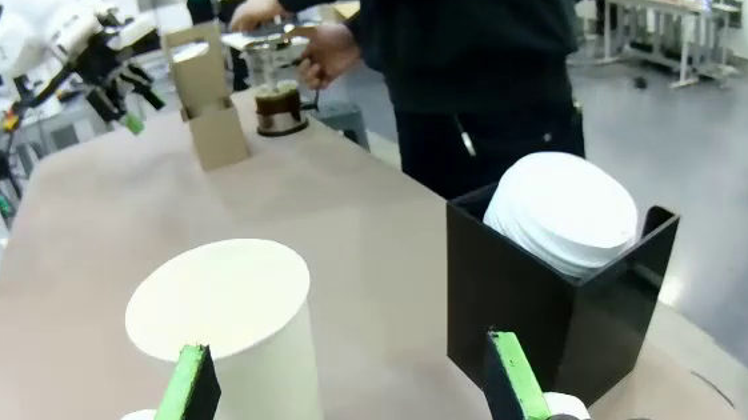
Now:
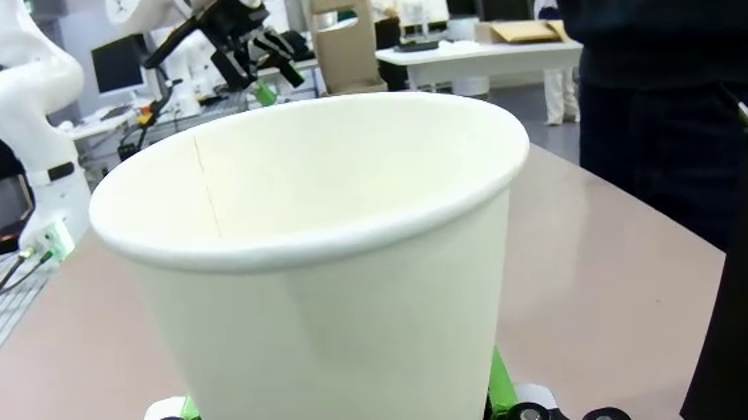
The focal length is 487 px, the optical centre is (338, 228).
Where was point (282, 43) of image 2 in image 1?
[143, 73]
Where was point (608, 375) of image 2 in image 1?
[400, 334]
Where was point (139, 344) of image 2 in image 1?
[83, 353]
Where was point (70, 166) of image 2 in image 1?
out of view
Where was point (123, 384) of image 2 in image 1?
[82, 384]
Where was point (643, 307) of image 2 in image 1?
[429, 284]
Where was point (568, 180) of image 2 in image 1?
[385, 181]
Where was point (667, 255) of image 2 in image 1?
hidden
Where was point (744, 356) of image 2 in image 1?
[469, 322]
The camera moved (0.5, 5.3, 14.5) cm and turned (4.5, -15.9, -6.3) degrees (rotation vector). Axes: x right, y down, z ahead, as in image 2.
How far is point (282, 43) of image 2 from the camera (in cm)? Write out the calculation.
Match in image 1: (143, 73)
Lens distortion: too large to triangulate
Depth by eye ≈ 70.9 cm
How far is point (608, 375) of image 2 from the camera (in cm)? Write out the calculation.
Match in image 1: (400, 334)
Lens distortion: too large to triangulate
Depth by eye ≈ 22.7 cm
